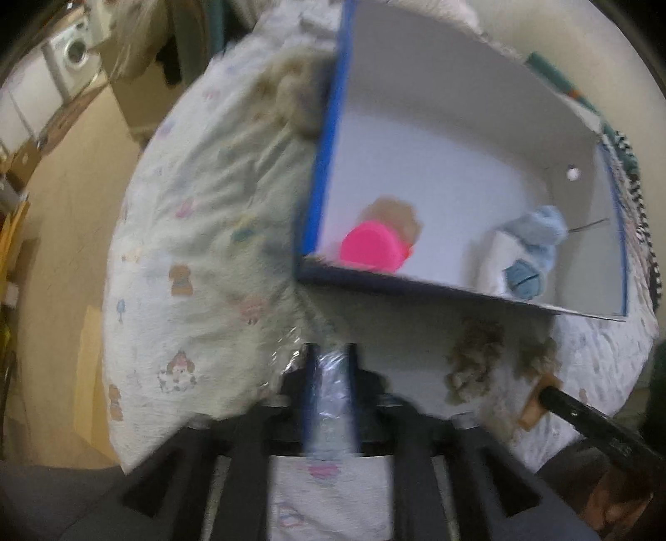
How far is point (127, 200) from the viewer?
192mm

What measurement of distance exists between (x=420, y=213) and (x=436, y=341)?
0.375 feet

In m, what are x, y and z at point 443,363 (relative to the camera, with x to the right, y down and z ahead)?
(0.093, 0.067, 0.190)

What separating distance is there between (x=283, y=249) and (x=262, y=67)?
0.998 feet

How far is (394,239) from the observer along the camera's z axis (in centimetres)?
17.2

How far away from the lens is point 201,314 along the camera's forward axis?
0.559 ft

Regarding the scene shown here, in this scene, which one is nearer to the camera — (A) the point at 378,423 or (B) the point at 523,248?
(A) the point at 378,423

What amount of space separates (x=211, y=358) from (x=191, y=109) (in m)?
0.27

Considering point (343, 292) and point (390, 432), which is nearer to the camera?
point (390, 432)

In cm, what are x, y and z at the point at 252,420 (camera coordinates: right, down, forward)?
(-2.4, 4.3, 6.9)

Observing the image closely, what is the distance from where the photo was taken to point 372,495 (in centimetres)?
14.2

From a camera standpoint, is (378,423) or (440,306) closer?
(378,423)

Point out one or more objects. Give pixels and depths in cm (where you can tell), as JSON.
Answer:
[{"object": "printed bedsheet", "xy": [179, 258], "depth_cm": 17.8}, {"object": "cardboard box", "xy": [416, 285]}, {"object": "pink toy", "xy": [371, 252], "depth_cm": 17.6}]

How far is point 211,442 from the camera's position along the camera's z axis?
0.06 meters

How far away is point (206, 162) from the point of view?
8.22 inches

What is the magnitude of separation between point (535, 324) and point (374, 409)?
0.854 feet

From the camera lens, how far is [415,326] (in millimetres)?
197

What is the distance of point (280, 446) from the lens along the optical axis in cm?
6.8
